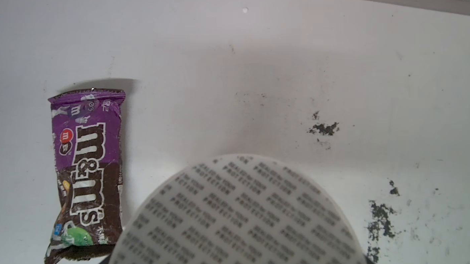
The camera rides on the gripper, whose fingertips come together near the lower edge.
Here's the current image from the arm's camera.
To center the purple candy packet at <86, 111> on the gripper's axis, what sideways and vertical motion is required (millimeters)? Reply in plain English. -> The alignment correction needed for the purple candy packet at <86, 111> in the gripper's frame is 122 mm to the left and 23 mm up.
fingertips to the purple candy packet at <86, 111>, forward component along the approach axis only (millimeters)? Reply in plain English. -> Along the gripper's pointing direction, the purple candy packet at <86, 111> lies ahead of the fingertips by 105 mm.
